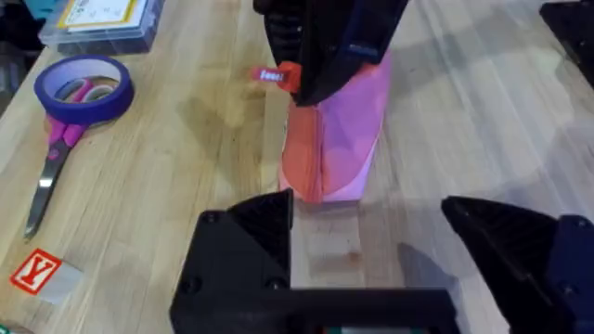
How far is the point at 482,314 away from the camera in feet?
0.86

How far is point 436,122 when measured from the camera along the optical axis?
37.1cm

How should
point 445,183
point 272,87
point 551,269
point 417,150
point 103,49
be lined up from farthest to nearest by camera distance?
point 103,49 → point 272,87 → point 417,150 → point 445,183 → point 551,269

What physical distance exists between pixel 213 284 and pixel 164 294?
0.19m

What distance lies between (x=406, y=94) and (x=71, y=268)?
378 mm

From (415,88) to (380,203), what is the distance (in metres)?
0.16

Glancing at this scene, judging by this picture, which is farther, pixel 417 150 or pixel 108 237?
pixel 417 150

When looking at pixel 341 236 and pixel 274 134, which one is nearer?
pixel 341 236

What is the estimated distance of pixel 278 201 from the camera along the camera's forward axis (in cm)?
17.2

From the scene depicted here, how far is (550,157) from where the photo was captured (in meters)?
0.34

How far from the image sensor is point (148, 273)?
0.29m

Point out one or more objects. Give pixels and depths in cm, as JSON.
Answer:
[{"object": "purple tape roll", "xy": [83, 88], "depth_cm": 41.0}, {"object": "lettered block", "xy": [37, 273], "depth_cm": 26.4}, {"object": "yellow label", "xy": [98, 22], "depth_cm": 43.8}, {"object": "bag", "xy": [346, 139], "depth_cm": 27.2}]

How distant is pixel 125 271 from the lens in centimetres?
29.4

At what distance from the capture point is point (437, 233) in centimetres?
30.1

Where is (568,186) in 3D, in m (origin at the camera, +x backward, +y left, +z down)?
(-0.322, -0.261, 0.015)

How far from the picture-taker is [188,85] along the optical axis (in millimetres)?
420

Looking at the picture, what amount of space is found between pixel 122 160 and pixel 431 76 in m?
0.37

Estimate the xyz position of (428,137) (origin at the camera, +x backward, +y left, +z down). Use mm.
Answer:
(-360, -142, -35)
